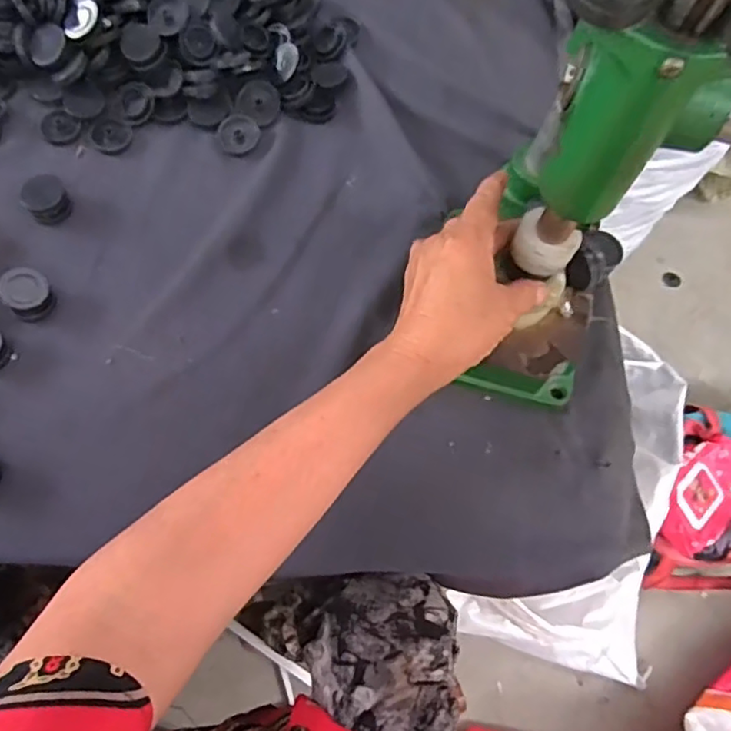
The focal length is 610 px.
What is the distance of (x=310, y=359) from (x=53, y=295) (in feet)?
0.635

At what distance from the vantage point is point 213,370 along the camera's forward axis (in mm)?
432

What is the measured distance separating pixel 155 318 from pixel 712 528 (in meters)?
0.750

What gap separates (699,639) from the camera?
859 mm

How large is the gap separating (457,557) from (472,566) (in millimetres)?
12

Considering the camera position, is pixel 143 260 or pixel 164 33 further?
pixel 164 33

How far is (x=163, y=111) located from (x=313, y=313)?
22.8 cm

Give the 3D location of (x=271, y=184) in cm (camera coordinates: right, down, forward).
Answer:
(-7.9, -14.4, 51.7)

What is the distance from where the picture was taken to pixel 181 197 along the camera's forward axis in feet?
1.647

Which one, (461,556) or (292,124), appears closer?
(461,556)

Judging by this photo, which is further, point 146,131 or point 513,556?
point 146,131

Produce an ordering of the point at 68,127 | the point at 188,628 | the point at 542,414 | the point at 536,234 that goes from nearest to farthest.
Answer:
the point at 188,628 < the point at 536,234 < the point at 542,414 < the point at 68,127

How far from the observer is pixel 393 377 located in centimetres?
35.6

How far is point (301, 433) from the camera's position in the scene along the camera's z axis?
0.332 metres

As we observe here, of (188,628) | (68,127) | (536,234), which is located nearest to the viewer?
(188,628)

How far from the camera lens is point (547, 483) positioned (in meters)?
0.428

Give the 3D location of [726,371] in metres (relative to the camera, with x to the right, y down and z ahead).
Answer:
(0.592, 0.019, 1.074)

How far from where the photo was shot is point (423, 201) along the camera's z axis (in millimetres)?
528

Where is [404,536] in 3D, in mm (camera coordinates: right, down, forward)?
(26, 118, 409)

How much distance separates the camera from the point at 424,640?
409 mm

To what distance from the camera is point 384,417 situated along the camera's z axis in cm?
35.4

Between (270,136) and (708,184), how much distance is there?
3.176 ft

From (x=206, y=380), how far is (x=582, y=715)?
731 mm
